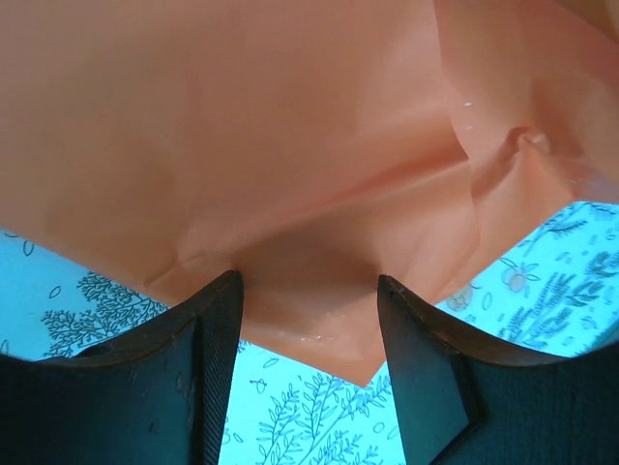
[request] Hey, is the hand aimed at the paper located at [314, 147] to within about 1 cm? Return a boolean.
[reply] false
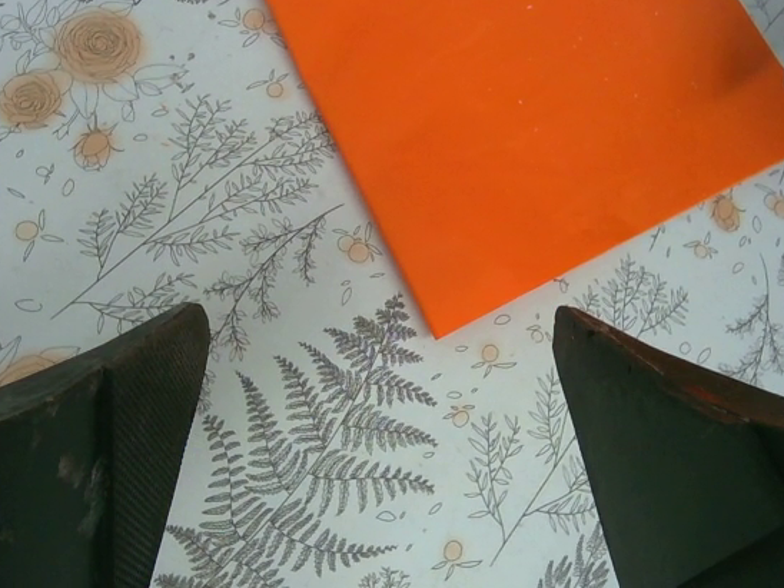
[request] Hey, is the hand aimed at the orange sheet located at [537, 79] to within about 5 cm? Return a boolean.
[reply] false
